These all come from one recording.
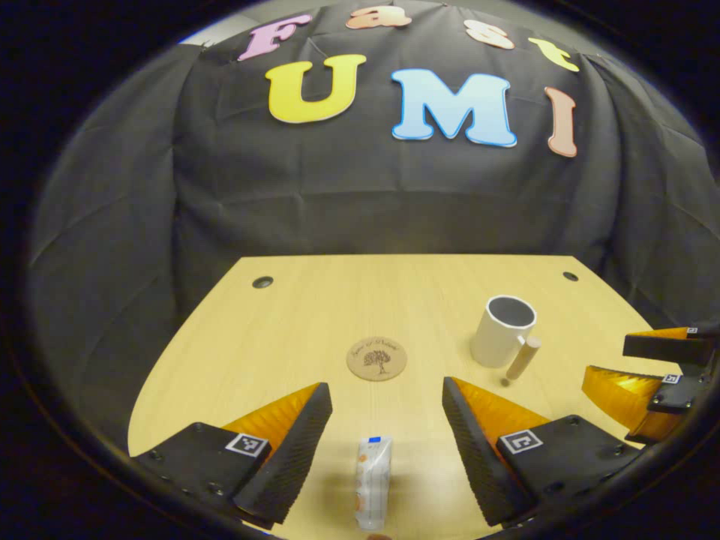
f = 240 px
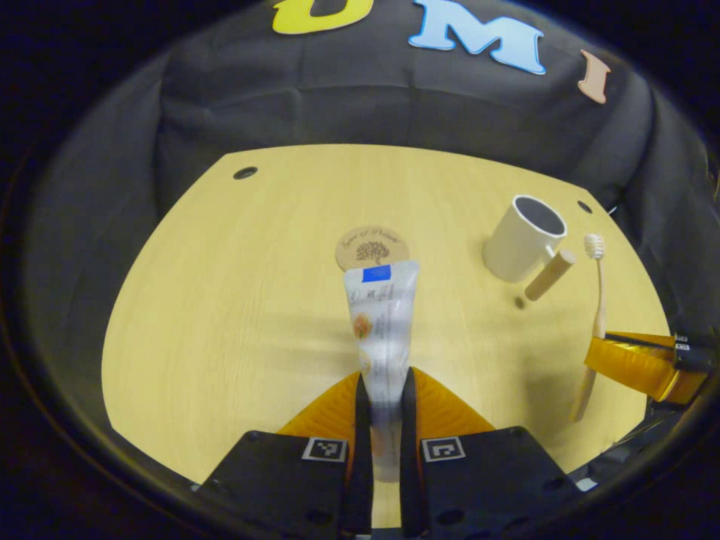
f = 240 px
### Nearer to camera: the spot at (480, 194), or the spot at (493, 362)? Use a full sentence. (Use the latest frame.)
Of the spot at (480, 194) and the spot at (493, 362), the camera is closer to the spot at (493, 362).

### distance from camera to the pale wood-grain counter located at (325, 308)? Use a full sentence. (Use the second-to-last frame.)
The camera is separated from the pale wood-grain counter located at (325, 308) by 53.3 centimeters.

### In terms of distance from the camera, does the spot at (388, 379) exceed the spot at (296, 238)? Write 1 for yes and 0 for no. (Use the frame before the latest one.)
0

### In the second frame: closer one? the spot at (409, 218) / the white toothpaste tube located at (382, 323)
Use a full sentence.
Weighing the spot at (409, 218) against the white toothpaste tube located at (382, 323) for camera distance, the nearer is the white toothpaste tube located at (382, 323).

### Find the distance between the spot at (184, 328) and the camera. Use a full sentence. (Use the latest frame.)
Measured from the camera, the spot at (184, 328) is 24.1 centimeters away.

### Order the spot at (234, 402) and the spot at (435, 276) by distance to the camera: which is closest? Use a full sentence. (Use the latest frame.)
Depth-wise, of the spot at (234, 402) and the spot at (435, 276), the nearer is the spot at (234, 402).

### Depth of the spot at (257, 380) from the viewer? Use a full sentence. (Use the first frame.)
In camera coordinates, the spot at (257, 380) has a depth of 33.4 centimeters.

